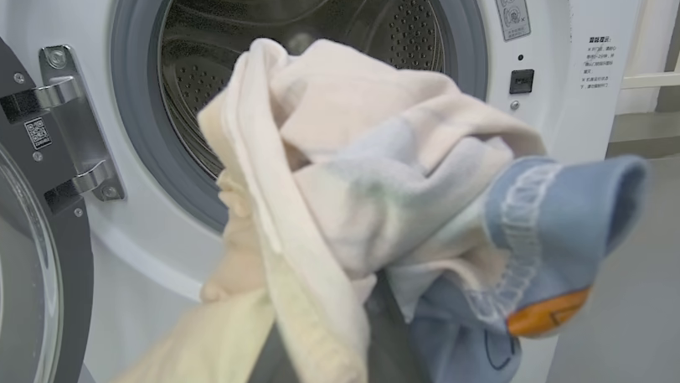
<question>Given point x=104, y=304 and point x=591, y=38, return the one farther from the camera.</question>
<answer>Point x=104, y=304.</answer>
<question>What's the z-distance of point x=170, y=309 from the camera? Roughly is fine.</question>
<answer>Approximately 433 mm.</answer>
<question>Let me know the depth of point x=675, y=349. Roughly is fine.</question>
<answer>Approximately 631 mm.</answer>
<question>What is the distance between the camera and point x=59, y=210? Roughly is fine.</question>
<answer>Approximately 311 mm.</answer>
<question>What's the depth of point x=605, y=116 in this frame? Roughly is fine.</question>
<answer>Approximately 379 mm.</answer>
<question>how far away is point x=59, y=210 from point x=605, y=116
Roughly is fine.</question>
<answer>Approximately 471 mm.</answer>
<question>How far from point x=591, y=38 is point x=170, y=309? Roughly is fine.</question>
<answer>Approximately 473 mm.</answer>
